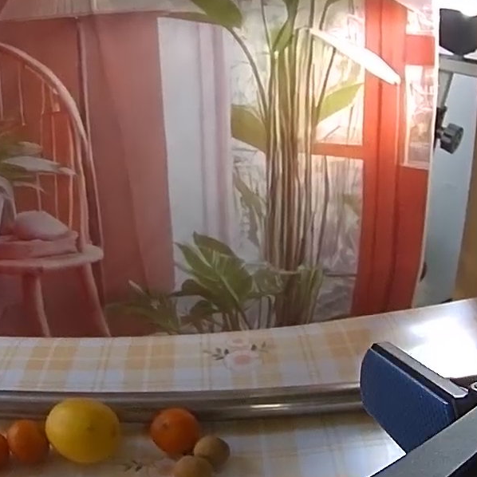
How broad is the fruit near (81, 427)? About 6.0 cm, judging by the image.
